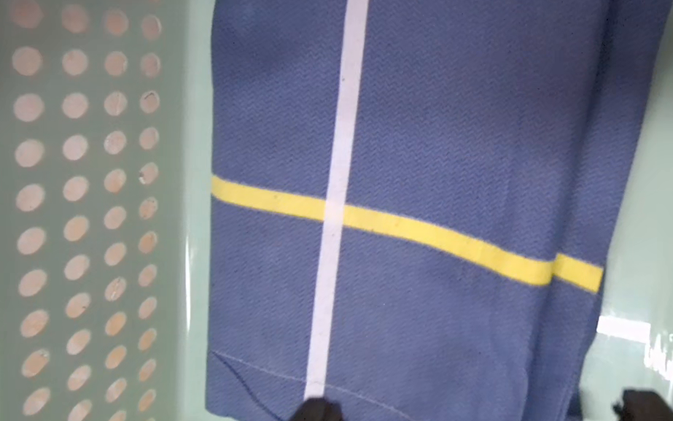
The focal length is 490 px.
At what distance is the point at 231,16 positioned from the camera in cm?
20.7

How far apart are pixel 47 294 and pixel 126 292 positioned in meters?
0.03

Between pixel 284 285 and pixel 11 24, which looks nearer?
pixel 11 24

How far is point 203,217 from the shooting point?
0.826 ft

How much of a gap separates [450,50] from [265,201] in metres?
0.10

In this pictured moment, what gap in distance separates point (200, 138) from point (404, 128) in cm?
10.4

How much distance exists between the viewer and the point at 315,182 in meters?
0.20

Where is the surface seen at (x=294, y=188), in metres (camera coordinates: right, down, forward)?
(-0.015, -0.009, 0.208)

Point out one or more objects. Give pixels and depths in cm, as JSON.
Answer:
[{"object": "basket", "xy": [73, 103], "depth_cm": 20.6}, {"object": "folded pillowcase", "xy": [414, 193], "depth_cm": 18.3}]

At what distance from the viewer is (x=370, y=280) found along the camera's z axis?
0.20 m

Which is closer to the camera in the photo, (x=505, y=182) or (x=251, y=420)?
(x=505, y=182)

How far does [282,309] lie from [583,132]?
0.467 feet

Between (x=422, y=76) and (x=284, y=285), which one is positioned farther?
(x=284, y=285)

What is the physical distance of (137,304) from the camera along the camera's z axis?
248 mm

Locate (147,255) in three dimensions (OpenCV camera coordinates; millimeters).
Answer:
(-77, 17, 245)

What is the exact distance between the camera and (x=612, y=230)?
6.35 inches

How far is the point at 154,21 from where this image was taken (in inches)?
8.71

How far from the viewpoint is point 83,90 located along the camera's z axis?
0.679 feet
